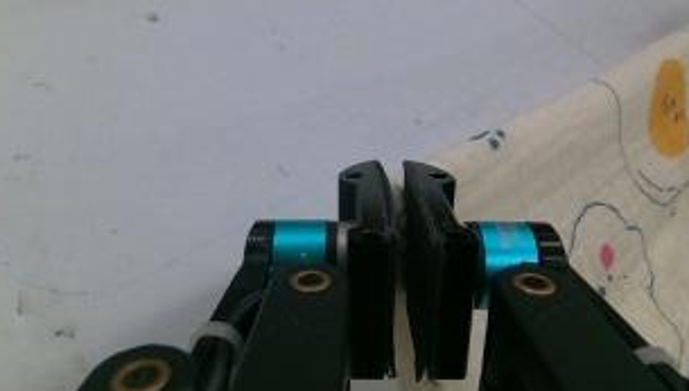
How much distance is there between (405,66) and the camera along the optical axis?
23.2 centimetres

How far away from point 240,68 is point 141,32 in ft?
0.155

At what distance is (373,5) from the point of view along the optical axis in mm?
258

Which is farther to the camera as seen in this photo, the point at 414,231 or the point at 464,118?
the point at 464,118

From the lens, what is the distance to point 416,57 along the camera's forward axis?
0.238 m

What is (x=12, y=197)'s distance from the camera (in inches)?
6.10

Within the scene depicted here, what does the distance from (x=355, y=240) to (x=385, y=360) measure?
2.2 centimetres

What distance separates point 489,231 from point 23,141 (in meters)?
0.162

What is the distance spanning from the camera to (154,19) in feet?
0.717

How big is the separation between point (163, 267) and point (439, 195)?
0.096 meters

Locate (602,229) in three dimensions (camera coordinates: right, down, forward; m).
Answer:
(0.093, 0.012, 0.176)

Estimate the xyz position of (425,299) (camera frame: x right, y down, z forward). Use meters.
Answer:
(0.014, 0.018, 0.085)

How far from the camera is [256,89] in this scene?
20.4cm

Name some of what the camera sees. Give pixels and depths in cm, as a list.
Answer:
- cloth [678, 190]: 20.0 cm

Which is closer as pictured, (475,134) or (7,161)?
(7,161)

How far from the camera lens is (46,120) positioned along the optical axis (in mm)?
175

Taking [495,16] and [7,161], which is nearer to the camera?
[7,161]

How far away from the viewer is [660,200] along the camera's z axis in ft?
0.637
